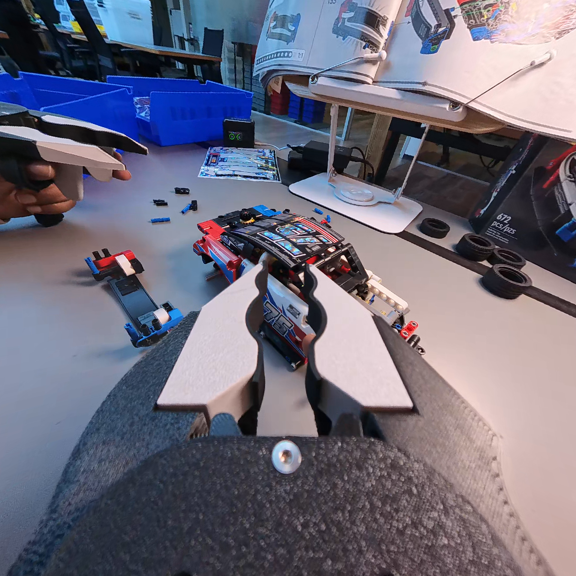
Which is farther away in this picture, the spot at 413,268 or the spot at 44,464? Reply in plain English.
Checking the spot at 413,268 against the spot at 44,464, the farther from the camera turns out to be the spot at 413,268.
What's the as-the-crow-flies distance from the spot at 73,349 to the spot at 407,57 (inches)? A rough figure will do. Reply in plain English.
The Euclidean distance from the spot at 73,349 to the spot at 407,57 measures 18 inches.
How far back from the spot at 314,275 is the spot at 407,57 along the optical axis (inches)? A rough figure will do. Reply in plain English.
The depth of the spot at 407,57 exceeds that of the spot at 314,275 by 7 inches.
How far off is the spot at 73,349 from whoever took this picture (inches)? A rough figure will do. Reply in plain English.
The spot at 73,349 appears at a camera distance of 8 inches.
